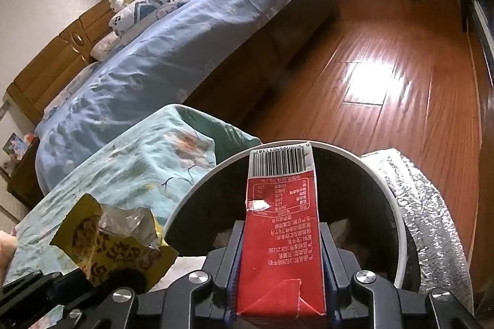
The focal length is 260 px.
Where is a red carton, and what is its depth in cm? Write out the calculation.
Pixel: (282, 243)
Endpoints: (243, 236), (319, 230)
Size in the image = √((319 - 243)² + (236 - 230)²) = 76 px
True size ≈ 3.0 cm
Depth = focal length · true size / size in the image = 260 · 3.0 / 76 = 10.3 cm
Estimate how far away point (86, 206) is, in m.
0.12
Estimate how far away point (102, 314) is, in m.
0.05
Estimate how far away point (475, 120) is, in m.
0.65
